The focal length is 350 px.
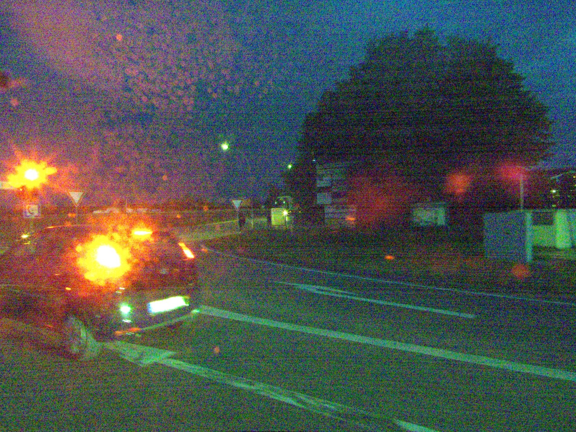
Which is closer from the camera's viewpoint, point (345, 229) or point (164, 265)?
point (164, 265)

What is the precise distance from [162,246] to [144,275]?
0.55 meters

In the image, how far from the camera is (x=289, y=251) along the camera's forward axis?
51.6ft

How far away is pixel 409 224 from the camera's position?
22476 mm

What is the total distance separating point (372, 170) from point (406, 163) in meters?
2.38

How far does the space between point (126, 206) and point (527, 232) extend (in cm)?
4025

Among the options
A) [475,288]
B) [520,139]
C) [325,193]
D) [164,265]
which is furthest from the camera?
[325,193]

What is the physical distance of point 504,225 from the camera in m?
12.9

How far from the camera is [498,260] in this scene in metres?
12.9

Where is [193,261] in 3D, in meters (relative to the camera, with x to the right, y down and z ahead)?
(-1.27, 0.59, 4.68)

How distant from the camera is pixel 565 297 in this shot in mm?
7241

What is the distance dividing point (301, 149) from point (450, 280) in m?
20.7

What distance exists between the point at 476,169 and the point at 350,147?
914 cm

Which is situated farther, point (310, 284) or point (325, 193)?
point (325, 193)

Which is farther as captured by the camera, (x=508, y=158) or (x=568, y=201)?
(x=568, y=201)

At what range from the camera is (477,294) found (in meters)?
7.79

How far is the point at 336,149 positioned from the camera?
2685 cm

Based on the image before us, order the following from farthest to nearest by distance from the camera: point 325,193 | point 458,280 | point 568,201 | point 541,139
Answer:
point 568,201
point 325,193
point 541,139
point 458,280

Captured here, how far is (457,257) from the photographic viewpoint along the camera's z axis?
1303cm

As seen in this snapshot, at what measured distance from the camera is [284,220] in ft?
99.4

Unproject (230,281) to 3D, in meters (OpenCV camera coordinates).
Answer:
(-1.49, 1.63, 9.04)

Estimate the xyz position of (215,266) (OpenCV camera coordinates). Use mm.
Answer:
(-2500, 1670, 12081)

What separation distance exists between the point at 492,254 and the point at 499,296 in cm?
650
